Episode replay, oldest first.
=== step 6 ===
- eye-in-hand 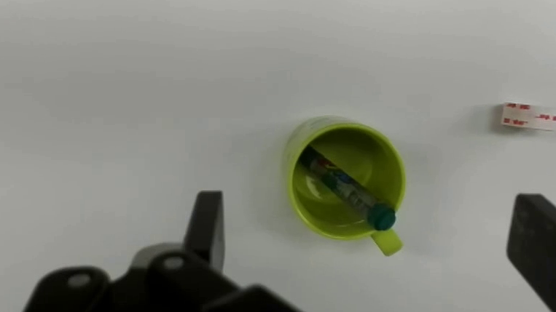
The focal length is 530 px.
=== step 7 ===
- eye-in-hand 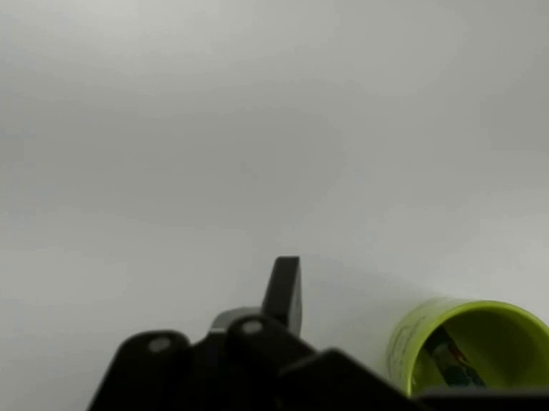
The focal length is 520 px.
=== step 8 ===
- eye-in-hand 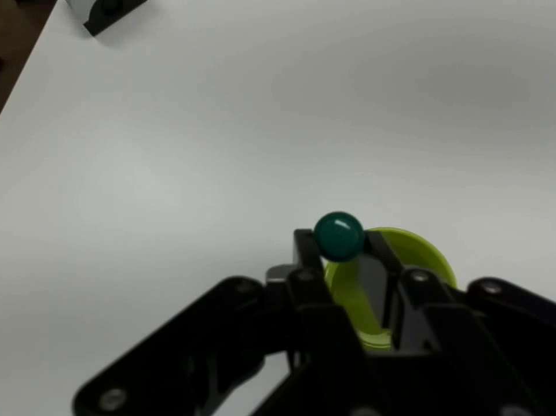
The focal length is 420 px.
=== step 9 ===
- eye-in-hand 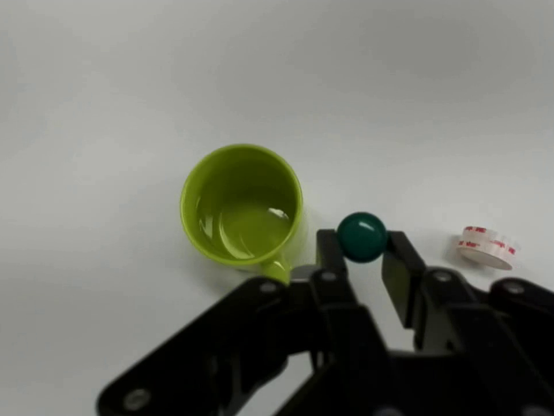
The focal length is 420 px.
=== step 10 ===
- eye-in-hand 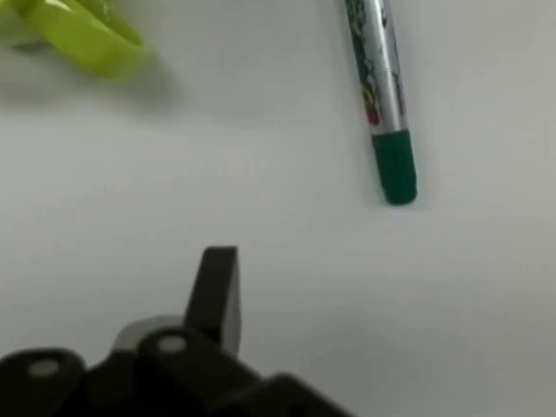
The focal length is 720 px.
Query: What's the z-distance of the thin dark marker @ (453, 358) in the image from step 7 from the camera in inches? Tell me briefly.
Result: The thin dark marker @ (453, 358) in the image from step 7 sits about 11.2 inches away.
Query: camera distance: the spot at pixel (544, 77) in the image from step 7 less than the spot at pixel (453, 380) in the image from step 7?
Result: no
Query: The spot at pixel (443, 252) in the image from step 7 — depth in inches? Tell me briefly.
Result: Estimated at 13.6 inches.
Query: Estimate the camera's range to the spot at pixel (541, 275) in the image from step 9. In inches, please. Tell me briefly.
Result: Approximately 13.4 inches.
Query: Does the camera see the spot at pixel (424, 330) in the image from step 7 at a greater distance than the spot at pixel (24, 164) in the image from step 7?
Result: no
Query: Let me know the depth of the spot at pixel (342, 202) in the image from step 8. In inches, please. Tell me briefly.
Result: Its depth is about 15.4 inches.
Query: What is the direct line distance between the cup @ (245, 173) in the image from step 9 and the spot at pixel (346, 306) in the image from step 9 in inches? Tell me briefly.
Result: Just about 8.9 inches.
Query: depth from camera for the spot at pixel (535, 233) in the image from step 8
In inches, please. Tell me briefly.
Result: Around 14.1 inches.
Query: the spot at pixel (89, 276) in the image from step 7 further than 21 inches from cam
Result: no
